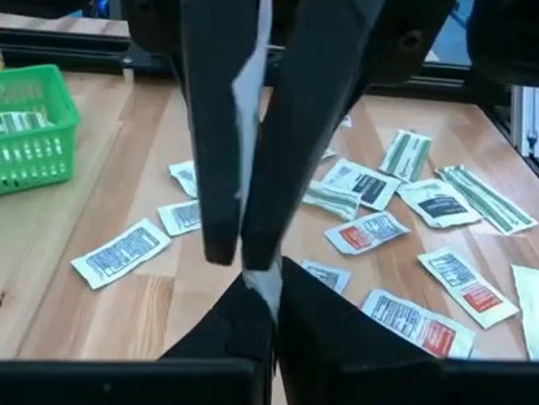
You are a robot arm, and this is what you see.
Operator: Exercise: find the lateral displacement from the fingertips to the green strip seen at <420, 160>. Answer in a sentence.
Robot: Measured sideways from the fingers, the position of the green strip seen at <420, 160> is 16.6 centimeters to the right.
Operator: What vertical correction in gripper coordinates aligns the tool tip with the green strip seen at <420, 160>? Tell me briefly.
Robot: Go 4.1 centimeters down.
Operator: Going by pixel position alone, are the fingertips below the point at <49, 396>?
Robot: No.
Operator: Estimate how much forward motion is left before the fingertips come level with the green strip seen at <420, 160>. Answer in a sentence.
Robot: In the pointing direction, the distance still to close between the jaws and the green strip seen at <420, 160> is 29.4 centimeters.
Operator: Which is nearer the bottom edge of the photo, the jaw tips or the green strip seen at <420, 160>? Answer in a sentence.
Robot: The jaw tips are closer to the bottom edge than the green strip seen at <420, 160>.
